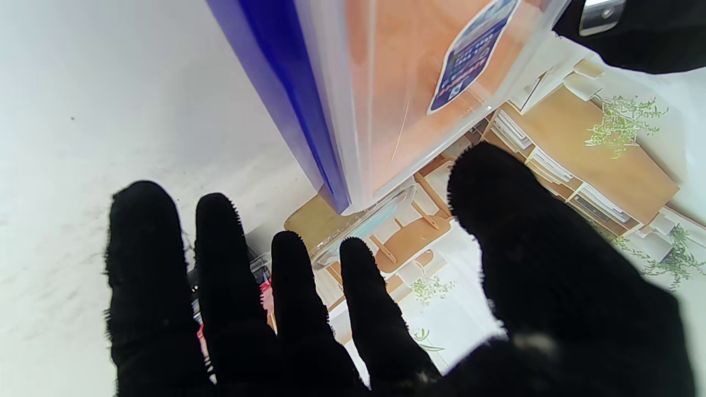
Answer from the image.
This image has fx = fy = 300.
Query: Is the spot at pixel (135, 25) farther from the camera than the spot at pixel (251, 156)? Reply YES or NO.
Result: NO
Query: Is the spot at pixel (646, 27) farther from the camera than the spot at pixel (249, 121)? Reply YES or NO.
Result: NO
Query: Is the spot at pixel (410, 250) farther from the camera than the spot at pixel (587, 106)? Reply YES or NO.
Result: NO
